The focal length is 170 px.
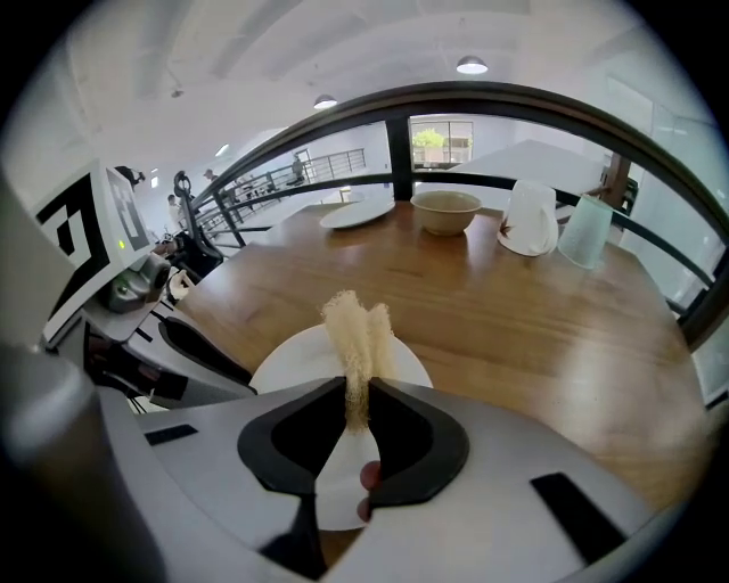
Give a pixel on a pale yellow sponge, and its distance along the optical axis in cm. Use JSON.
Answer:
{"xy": [355, 328], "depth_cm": 11.6}

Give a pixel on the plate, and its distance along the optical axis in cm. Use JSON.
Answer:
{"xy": [295, 355], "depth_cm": 14.5}

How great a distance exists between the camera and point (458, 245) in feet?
0.773

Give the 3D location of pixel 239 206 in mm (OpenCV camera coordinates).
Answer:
(-824, -586, 941)

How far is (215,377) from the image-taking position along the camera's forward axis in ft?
0.302

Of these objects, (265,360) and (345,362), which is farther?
(265,360)

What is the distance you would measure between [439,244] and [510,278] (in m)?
0.112

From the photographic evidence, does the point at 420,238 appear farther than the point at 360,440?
Yes

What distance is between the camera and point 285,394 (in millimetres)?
77

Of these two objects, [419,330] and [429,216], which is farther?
[429,216]

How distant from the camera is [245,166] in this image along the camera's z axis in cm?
63.4

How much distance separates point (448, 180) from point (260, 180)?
482.8 cm

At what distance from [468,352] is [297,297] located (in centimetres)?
20.0

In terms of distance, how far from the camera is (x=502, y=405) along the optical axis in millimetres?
92

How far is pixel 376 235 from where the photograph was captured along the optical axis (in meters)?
0.298

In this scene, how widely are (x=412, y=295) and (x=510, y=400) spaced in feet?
0.432

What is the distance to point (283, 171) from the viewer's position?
11.640 feet

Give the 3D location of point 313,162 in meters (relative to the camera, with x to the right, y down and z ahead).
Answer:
(-1.252, -3.356, 3.687)

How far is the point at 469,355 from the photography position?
0.410 ft
